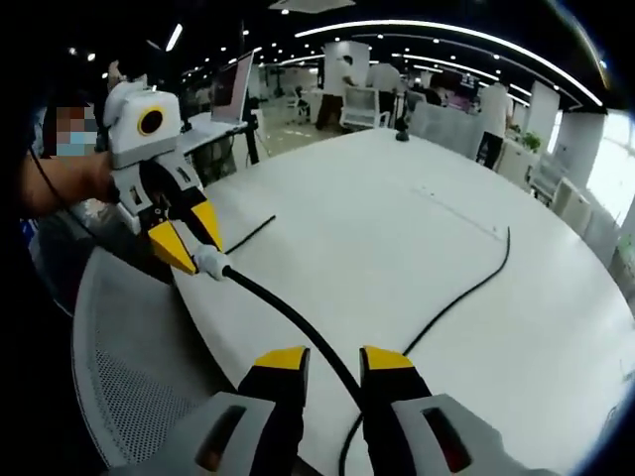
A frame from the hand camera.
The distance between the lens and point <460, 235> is 40.4 centimetres.
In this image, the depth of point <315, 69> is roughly 382.4 centimetres.
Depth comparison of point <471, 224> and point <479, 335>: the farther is point <471, 224>.
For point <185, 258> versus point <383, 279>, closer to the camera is point <185, 258>.
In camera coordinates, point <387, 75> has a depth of 201.4 centimetres.
